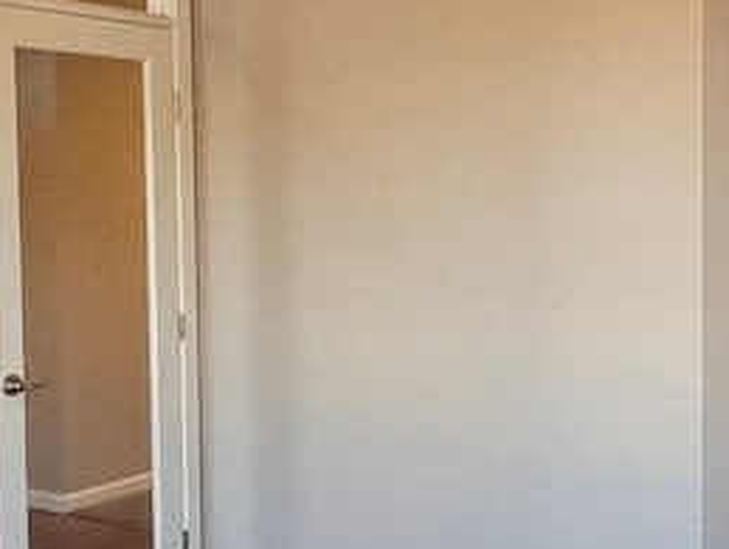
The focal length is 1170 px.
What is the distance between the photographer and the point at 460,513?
3.55m

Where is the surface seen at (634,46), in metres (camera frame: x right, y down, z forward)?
(0.72, -0.61, 3.10)

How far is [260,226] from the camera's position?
154 inches

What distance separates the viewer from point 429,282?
3550mm

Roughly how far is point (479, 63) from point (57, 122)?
1.30 meters

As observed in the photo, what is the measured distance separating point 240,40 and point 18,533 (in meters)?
1.70

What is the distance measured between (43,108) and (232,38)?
692 millimetres

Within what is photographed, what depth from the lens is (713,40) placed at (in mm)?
2984

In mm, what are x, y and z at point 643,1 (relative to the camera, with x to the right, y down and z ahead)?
(743, -727, 3079)

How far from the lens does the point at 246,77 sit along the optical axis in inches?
154

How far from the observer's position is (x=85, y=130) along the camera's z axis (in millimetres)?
3722

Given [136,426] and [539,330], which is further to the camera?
[136,426]

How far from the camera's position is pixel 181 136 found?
13.0 feet

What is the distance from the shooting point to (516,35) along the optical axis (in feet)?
10.9

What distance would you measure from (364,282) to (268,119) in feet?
2.11

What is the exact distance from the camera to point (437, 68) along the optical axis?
11.4ft

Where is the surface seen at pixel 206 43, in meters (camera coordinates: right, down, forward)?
(-0.53, -0.78, 4.00)

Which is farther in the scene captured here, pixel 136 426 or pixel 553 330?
pixel 136 426

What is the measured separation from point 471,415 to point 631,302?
25.1 inches

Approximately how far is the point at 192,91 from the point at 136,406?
42.2 inches
